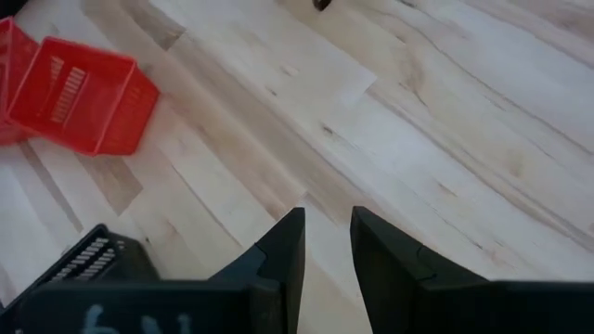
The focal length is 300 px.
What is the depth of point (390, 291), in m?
0.071
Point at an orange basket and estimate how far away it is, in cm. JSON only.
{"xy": [85, 100], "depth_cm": 40.1}
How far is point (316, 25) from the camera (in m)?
0.333
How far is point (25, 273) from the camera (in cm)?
36.8
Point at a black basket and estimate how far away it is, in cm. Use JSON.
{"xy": [118, 256], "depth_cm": 28.3}
